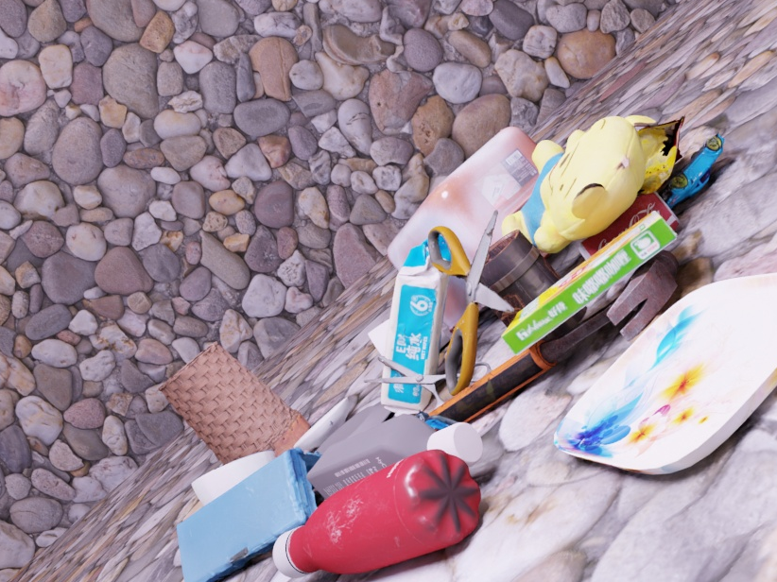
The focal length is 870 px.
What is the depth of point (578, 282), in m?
0.773
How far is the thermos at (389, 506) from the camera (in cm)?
72.4
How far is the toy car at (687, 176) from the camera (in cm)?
94.6
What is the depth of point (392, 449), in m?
0.732
